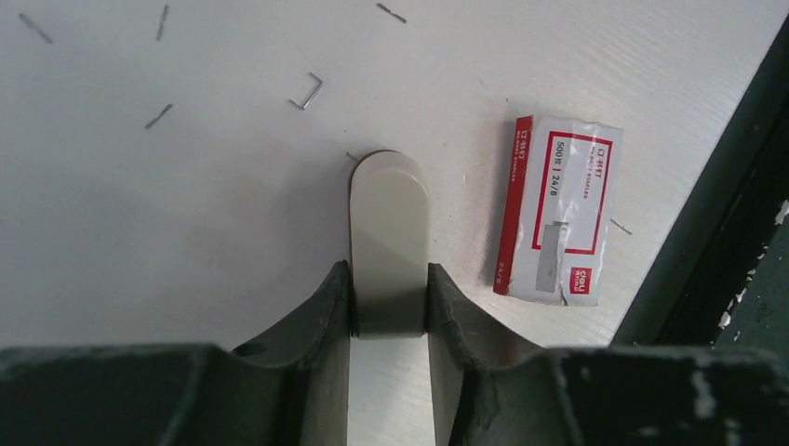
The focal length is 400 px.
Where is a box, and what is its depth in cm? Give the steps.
Location: (566, 149)
Edges: (545, 302), (571, 119)
Size in pixels = √((571 − 545)² + (302 − 119)²) = 185 px
True size ≈ 6.6 cm
Distance from the camera = focal length × true size ÷ size in pixels = 400 × 6.6 ÷ 185 = 14.3 cm
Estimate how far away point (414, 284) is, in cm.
12.3
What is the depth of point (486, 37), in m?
0.152
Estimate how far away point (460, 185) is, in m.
0.156
